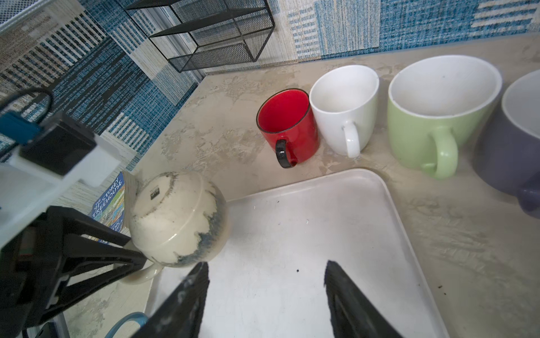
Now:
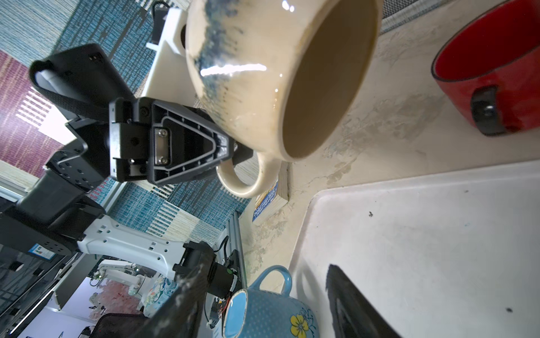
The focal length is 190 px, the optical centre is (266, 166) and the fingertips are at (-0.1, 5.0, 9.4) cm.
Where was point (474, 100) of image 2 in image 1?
[276, 146]
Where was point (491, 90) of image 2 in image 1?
[283, 142]
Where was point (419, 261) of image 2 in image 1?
[257, 257]
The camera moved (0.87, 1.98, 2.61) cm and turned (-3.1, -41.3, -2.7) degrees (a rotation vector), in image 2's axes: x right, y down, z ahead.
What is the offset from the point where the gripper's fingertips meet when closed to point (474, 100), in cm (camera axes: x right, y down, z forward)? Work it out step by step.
Match in image 1: (276, 146)
Lens distortion: small
With the camera's turn undone = (276, 146) rotated by (3.1, 41.3, 2.7) degrees = (454, 130)
Disparity in y = 130 - 100 = 30 px
Pixels from centre = 130 - 166 = -36 px
Depth = (focal length * move down - pixels from centre * move ahead) / disparity = (190 * 1.98 - (-36) * 2.61) / 30 = (376.2 - (-93.96)) / 30 = 470.16 / 30 = 15.7 cm
Right of the camera ~ 17.2 cm
Down from the camera ~ -5.1 cm
Offset = (right, down, depth) - fingertips = (17.2, -5.1, 15.7) - (-0.1, 5.0, 9.4) = (17.3, -10.1, 6.3) cm
Would closing now pinch that exact spot? no
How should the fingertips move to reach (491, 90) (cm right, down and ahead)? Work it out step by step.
Match in image 1: (283, 142)
Lens distortion: small
With the camera's turn undone = (283, 142) rotated by (3.1, 41.3, 2.7) degrees = (469, 123)
Disparity in y = 123 - 90 = 33 px
Pixels from centre = 123 - 166 = -43 px
Depth = (focal length * move down - pixels from centre * move ahead) / disparity = (190 * 1.98 - (-43) * 2.61) / 33 = (376.2 - (-112.23)) / 33 = 488.43 / 33 = 14.8 cm
Right of the camera ~ 17.5 cm
Down from the camera ~ -5.5 cm
Offset = (right, down, depth) - fingertips = (17.5, -5.5, 14.8) - (-0.1, 5.0, 9.4) = (17.6, -10.5, 5.4) cm
Would closing now pinch that exact spot? no
